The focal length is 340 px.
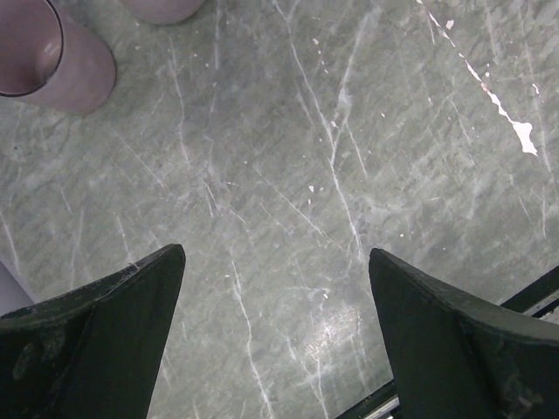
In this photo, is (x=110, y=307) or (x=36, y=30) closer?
(x=110, y=307)

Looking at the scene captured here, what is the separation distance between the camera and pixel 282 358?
1.186ft

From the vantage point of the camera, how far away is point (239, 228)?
1.159ft

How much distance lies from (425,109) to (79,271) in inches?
15.67

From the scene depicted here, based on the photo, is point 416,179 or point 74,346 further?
point 416,179

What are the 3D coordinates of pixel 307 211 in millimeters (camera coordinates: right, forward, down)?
(30, 347, 0)

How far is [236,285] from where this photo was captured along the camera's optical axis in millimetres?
358

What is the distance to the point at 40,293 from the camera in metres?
0.372

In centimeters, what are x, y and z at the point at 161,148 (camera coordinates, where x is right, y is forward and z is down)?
(-12.1, 35.2, -6.5)

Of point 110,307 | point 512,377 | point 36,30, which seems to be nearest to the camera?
point 512,377

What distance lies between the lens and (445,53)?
32.7cm

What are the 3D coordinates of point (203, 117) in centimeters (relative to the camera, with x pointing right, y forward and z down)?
(-7.6, 34.7, -9.6)

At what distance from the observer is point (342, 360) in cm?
35.7

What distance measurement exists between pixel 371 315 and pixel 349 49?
0.880 feet

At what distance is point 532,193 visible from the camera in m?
0.332

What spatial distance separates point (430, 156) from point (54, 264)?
410 millimetres

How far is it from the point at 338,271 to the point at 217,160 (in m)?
0.168

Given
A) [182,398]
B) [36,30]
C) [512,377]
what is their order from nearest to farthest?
[512,377] < [36,30] < [182,398]

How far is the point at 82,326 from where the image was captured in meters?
0.077

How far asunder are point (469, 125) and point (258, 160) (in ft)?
0.686

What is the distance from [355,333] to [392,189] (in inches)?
5.99

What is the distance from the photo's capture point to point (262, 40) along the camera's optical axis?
337 mm

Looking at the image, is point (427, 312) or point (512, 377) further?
point (427, 312)
